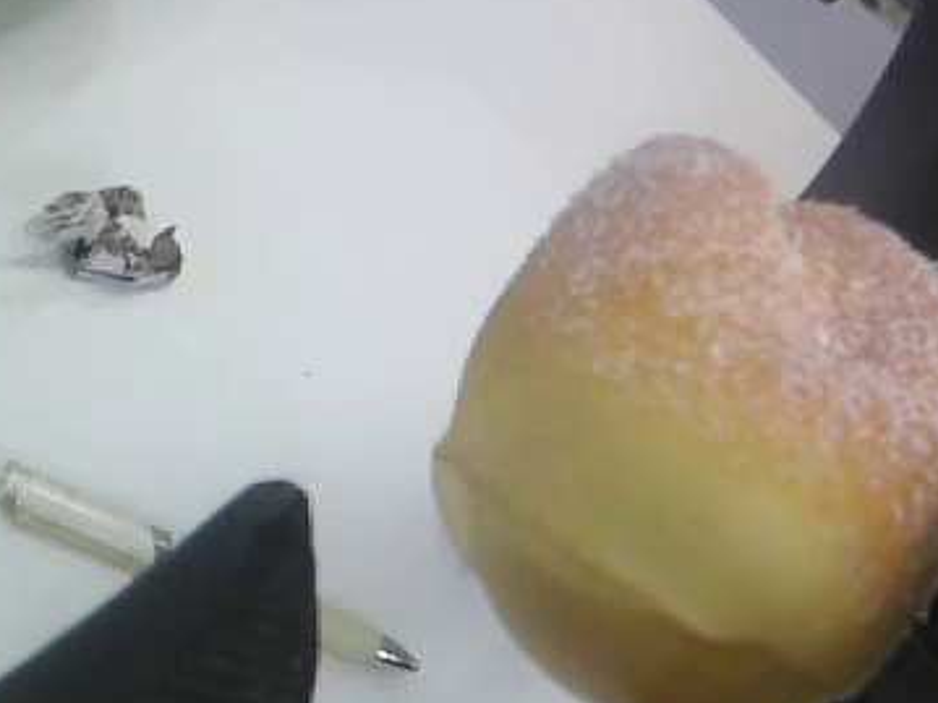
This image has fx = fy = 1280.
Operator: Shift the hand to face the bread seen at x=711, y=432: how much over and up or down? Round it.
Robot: right 0.00 m; up 0.02 m
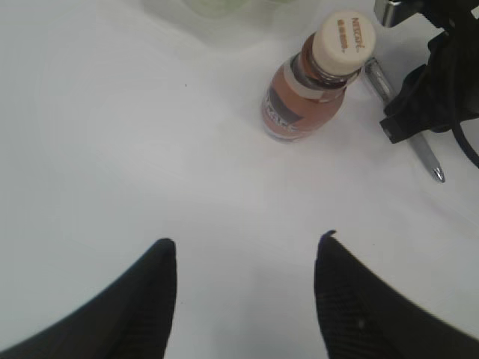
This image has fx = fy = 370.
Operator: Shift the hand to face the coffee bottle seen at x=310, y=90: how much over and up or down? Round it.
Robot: right 0.04 m; up 0.03 m
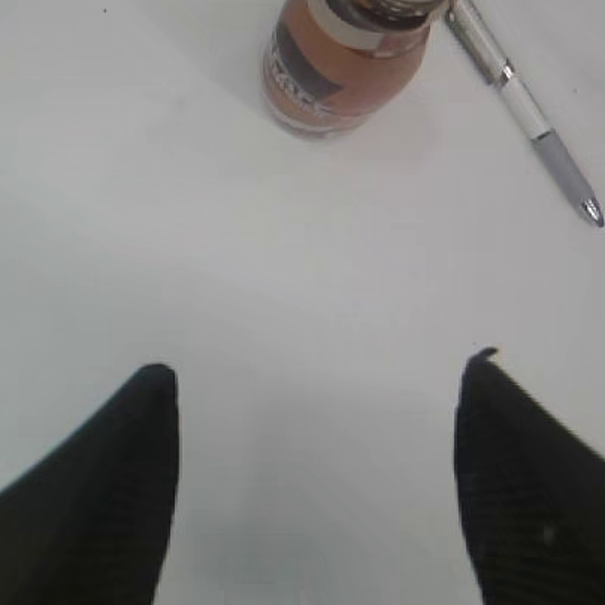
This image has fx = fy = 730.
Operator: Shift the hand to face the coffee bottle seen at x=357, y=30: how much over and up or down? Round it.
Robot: right 0.01 m; up 0.05 m
